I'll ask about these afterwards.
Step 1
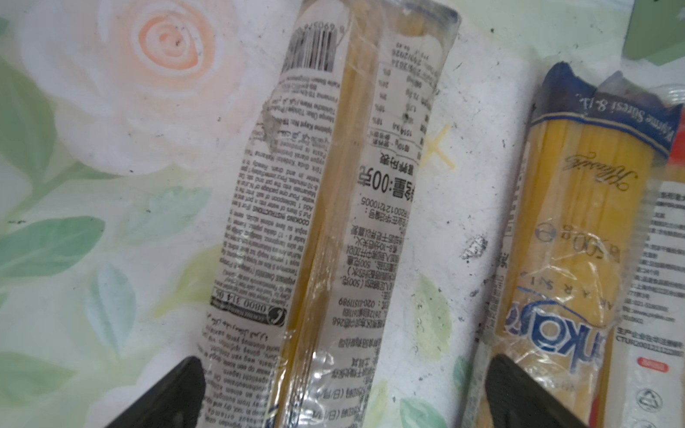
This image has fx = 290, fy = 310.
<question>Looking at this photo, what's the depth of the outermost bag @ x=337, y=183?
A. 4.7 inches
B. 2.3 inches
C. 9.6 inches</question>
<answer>A. 4.7 inches</answer>
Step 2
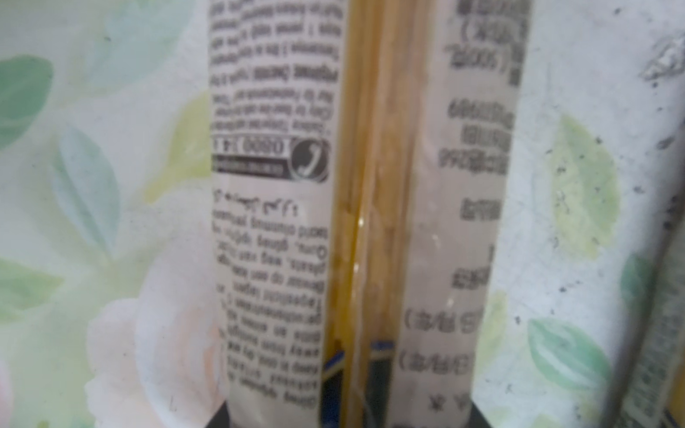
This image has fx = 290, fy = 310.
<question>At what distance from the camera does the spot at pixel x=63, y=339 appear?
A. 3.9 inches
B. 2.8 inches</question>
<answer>A. 3.9 inches</answer>
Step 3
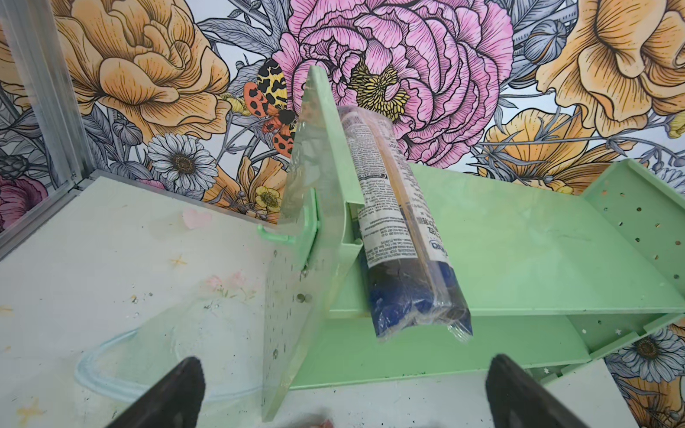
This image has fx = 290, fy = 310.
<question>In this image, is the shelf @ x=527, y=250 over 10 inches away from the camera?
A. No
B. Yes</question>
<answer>B. Yes</answer>
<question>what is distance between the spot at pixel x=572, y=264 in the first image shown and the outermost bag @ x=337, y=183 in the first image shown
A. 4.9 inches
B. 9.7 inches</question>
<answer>A. 4.9 inches</answer>
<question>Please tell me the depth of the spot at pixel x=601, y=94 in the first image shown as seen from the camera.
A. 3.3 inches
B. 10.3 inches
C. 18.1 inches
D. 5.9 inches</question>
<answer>D. 5.9 inches</answer>
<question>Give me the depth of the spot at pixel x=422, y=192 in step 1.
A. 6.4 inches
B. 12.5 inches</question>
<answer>A. 6.4 inches</answer>
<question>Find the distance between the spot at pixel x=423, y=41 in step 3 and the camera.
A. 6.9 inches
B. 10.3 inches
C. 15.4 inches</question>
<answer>C. 15.4 inches</answer>
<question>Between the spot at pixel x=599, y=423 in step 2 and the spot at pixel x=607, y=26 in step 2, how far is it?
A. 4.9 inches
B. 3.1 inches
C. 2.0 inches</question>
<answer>A. 4.9 inches</answer>
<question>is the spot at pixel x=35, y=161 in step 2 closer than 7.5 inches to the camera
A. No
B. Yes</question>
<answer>B. Yes</answer>
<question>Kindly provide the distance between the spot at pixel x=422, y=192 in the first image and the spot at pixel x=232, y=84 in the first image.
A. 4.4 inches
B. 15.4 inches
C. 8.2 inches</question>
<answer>A. 4.4 inches</answer>
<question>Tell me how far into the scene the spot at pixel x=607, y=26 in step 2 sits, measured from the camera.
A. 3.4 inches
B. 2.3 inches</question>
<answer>A. 3.4 inches</answer>
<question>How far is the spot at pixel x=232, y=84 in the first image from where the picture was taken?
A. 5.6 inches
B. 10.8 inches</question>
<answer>A. 5.6 inches</answer>
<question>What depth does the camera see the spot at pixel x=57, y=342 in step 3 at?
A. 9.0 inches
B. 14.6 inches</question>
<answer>B. 14.6 inches</answer>
